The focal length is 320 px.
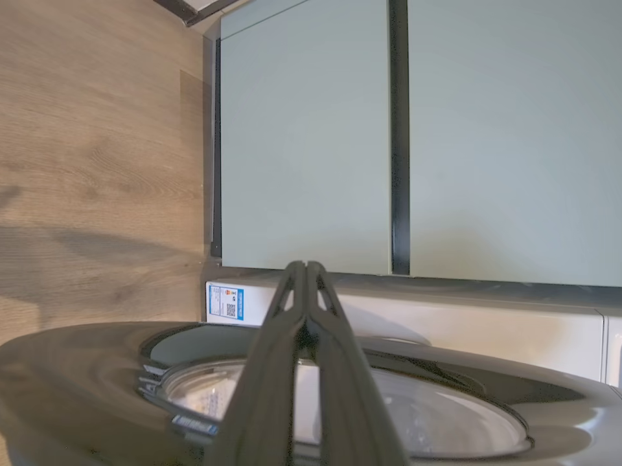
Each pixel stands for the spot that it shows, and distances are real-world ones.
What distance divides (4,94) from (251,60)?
42.4cm

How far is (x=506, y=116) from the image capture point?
0.408 m

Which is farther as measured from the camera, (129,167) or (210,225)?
(210,225)

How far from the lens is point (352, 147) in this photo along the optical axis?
525mm

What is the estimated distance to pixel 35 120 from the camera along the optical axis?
48.5 centimetres

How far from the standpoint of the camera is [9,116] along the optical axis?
17.98 inches

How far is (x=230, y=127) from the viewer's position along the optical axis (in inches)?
26.66

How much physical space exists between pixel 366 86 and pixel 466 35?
155 mm

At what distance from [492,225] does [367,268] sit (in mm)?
187

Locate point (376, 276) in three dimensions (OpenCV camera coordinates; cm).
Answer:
(11.2, 7.5, 55.1)

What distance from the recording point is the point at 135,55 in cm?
63.3

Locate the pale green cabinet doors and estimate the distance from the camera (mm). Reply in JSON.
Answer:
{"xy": [308, 142], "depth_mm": 570}

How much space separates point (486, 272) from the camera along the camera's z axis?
0.421 metres

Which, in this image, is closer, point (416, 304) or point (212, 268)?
point (416, 304)

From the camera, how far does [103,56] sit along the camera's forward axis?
57.8 cm

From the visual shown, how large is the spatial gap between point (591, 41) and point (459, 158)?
0.651 ft

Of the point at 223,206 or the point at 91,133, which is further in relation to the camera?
the point at 223,206

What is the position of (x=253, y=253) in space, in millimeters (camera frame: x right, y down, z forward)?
(-115, 42, 639)
